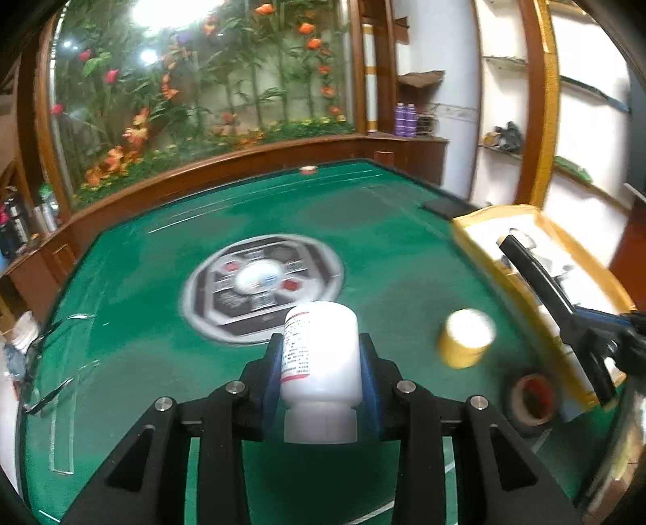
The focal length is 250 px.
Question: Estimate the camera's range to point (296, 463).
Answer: 130 millimetres

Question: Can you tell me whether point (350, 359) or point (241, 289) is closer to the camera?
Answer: point (350, 359)

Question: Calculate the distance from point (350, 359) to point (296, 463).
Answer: 102 millimetres

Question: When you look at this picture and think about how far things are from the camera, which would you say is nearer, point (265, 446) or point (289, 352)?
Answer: point (289, 352)

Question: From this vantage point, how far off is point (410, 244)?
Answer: 324 millimetres

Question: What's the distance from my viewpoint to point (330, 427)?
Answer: 78 millimetres

